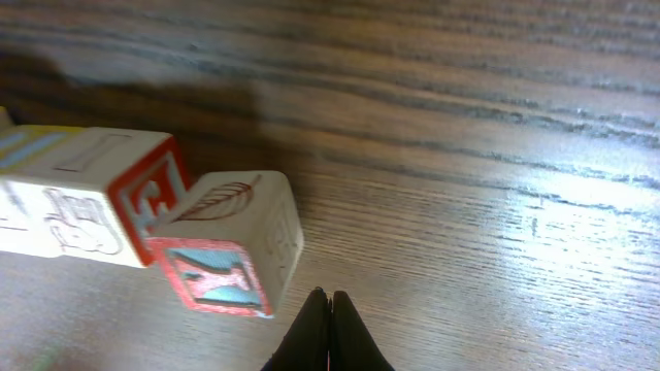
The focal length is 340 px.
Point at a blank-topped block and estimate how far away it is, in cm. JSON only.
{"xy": [225, 242], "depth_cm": 7.9}
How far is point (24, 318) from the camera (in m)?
0.222
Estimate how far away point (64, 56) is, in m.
0.094
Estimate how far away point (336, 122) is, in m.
0.087
